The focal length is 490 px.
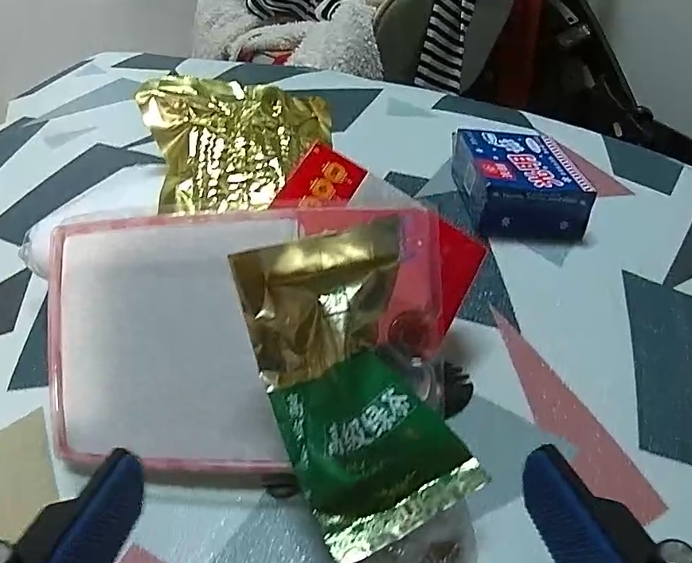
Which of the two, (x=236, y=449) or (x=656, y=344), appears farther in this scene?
(x=656, y=344)

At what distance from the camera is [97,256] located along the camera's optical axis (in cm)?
18.2

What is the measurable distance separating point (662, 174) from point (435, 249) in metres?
0.392

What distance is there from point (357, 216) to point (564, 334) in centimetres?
14.1

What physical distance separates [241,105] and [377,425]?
188 mm

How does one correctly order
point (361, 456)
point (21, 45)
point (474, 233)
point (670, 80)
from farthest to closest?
point (670, 80)
point (21, 45)
point (474, 233)
point (361, 456)

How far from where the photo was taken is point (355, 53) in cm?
65.6

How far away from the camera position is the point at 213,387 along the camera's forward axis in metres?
0.178

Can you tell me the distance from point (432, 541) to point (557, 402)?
10.4 centimetres

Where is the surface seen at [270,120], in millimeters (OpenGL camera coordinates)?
(-40, 87, -253)

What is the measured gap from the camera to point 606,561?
0.067 metres

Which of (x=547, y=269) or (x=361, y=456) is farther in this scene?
(x=547, y=269)

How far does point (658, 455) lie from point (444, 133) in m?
0.339

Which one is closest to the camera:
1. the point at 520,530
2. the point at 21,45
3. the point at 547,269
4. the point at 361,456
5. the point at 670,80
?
the point at 361,456

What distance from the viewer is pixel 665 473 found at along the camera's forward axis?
18.1 cm

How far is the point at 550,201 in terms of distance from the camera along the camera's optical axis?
296 mm

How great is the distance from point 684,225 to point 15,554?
0.467m

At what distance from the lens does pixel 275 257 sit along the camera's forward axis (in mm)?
154

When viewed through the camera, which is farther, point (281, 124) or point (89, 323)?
point (281, 124)

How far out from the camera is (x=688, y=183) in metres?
0.420

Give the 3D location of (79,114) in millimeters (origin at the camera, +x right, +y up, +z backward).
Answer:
(-302, 197, -480)

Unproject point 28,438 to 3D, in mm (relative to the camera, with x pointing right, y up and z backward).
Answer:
(-150, -71, -187)

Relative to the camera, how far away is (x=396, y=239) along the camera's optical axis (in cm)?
16.9
